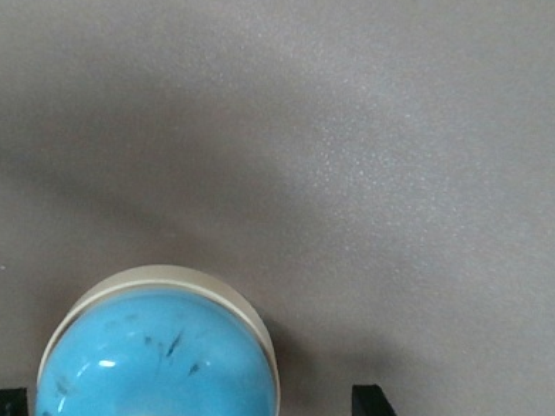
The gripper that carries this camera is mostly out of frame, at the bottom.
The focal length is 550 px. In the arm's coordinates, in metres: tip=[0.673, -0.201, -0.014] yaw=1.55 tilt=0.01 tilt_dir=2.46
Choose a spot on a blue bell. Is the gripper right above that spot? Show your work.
Blue bell: pixel (161, 415)
Where the gripper would land: (189, 396)
Gap right in the picture ≈ -0.003 m
Gap up in the picture ≈ 0.020 m, ignoring height (the point only appears below the landing spot because of the viewpoint)
Picture right, in the arm's axes = (cos(yaw), sin(yaw)) = (cos(1.55), sin(1.55)) = (0.021, 1.000)
Picture up, in the arm's axes = (-sin(yaw), cos(yaw)) = (-1.000, 0.021)
Move = gap right × picture right + gap up × picture up = -0.003 × (0.021, 1.000) + 0.020 × (-1.000, 0.021) = (-0.020, -0.003) m
New position = tip + move = (0.673, -0.201) + (-0.020, -0.003) = (0.653, -0.204) m
Distance to move = √((-0.020)² + (-0.003)²) = 0.02022 m
Lined up (within 0.02 m)? 0.02022 ≥ 0.02, so no
